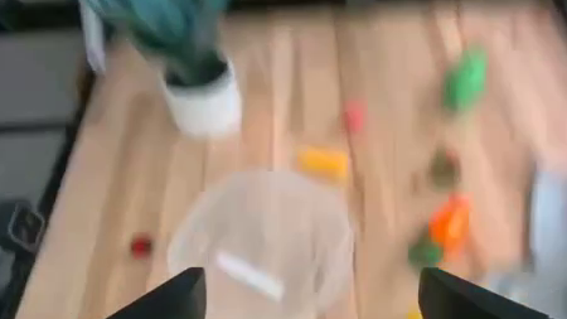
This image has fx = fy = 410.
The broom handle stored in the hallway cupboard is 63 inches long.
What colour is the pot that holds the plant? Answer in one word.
White
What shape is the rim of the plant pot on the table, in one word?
Round
In a straight line, how far is the tupperware @ (261, 247) from the fingertips?
approx 35.0 cm
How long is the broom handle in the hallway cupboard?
The broom handle is 63 inches long.
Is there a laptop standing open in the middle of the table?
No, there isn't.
